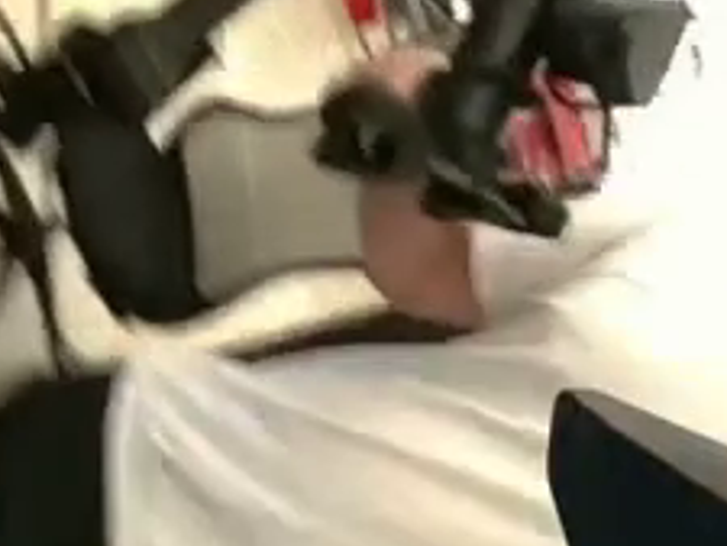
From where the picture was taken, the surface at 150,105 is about 83 centimetres away.
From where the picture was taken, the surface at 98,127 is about 85 centimetres away.
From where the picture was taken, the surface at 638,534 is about 10 centimetres away.
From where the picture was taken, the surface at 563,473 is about 11 centimetres away.
